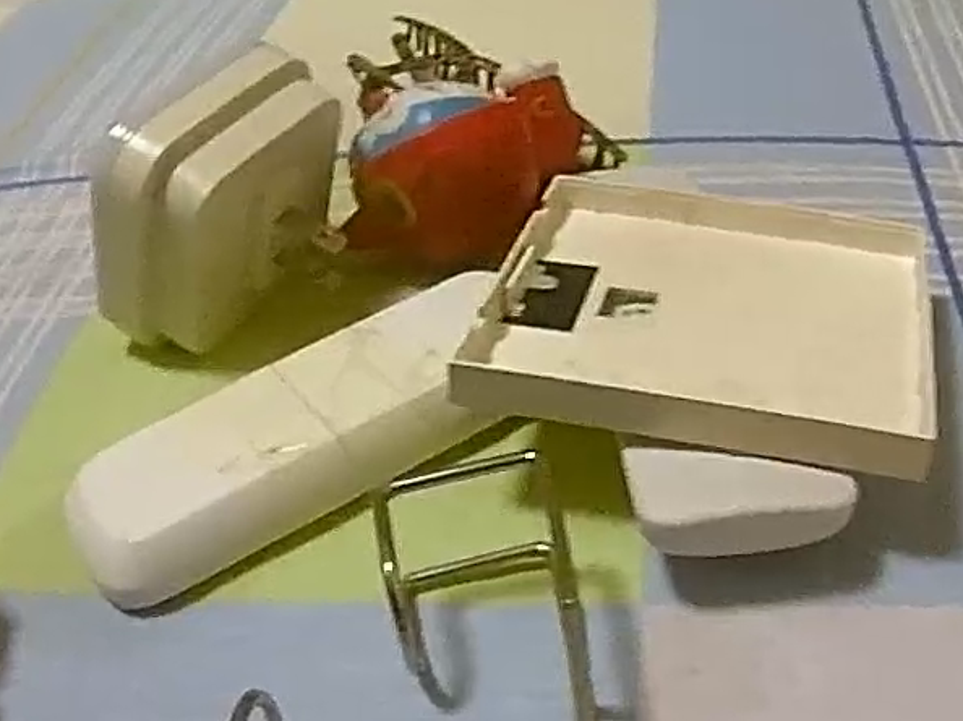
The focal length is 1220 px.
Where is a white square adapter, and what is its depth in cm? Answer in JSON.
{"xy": [206, 214], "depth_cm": 25.4}
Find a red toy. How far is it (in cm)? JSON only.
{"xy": [448, 148], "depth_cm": 27.5}
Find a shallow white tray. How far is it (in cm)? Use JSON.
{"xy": [707, 345], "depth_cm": 23.7}
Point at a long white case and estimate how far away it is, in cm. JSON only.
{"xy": [281, 443], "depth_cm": 24.1}
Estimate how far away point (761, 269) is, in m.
0.260
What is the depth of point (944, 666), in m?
0.201
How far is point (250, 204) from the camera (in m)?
0.265
